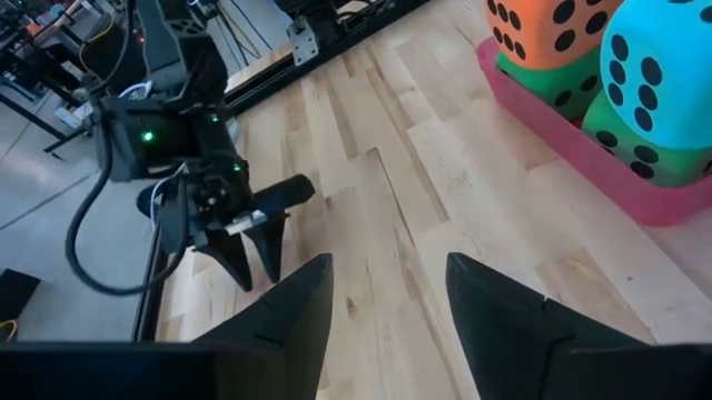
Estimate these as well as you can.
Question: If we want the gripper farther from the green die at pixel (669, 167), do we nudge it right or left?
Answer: Left

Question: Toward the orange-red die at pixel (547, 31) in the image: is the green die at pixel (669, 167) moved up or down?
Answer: Up

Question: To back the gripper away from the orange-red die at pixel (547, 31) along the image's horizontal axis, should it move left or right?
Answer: Left

